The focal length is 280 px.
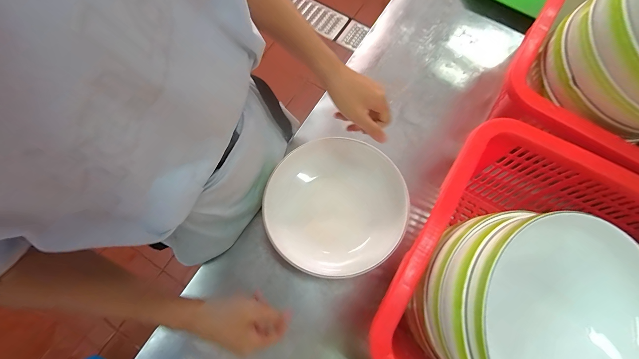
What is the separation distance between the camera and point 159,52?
0.235 meters

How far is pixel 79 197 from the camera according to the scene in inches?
9.93

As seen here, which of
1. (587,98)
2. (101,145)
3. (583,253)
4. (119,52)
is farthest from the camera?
(587,98)

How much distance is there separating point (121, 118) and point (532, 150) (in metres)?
0.535

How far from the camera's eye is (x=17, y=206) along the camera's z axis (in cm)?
21.7

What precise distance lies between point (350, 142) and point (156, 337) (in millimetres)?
513

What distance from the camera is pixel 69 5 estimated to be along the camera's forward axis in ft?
0.588

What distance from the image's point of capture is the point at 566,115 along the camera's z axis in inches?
17.06

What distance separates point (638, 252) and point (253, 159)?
0.505 metres

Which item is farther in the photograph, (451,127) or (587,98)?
(451,127)

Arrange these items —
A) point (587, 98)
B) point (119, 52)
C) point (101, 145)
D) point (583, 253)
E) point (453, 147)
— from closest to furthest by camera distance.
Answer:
1. point (119, 52)
2. point (101, 145)
3. point (583, 253)
4. point (587, 98)
5. point (453, 147)

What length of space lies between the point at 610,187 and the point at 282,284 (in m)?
0.559

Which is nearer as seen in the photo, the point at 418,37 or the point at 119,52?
the point at 119,52

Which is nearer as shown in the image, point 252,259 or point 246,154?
point 246,154

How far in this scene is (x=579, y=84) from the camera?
0.443 meters

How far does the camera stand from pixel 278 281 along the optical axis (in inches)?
21.72

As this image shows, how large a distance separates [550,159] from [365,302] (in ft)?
1.313

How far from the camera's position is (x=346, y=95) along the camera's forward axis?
405mm

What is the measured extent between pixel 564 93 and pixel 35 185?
689 millimetres

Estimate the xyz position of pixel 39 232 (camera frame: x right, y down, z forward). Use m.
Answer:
(-0.245, 0.046, 0.249)

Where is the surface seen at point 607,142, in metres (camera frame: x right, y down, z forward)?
(0.433, -0.056, 0.427)

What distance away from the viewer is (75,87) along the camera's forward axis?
20.1 centimetres

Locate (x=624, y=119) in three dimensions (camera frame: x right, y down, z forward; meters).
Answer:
(0.462, -0.091, 0.429)
